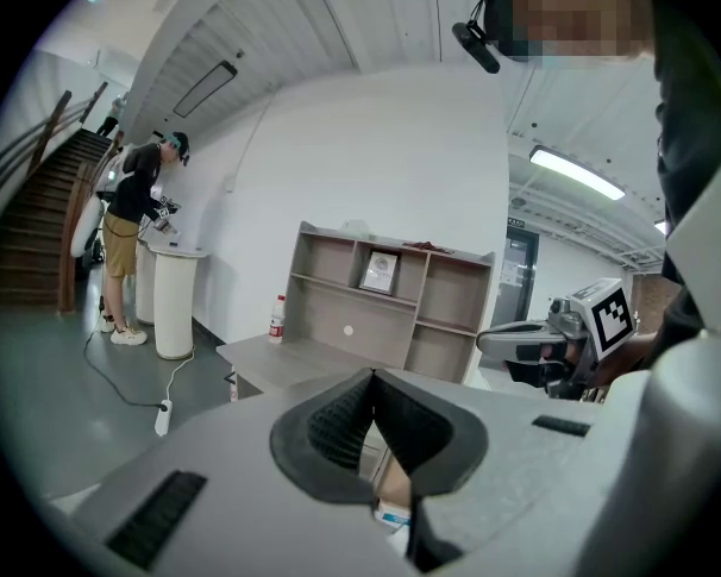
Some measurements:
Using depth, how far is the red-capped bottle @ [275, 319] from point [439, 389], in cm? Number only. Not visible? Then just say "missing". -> 82.0
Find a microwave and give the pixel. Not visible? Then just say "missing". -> missing
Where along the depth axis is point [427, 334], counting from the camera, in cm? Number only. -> 77.2
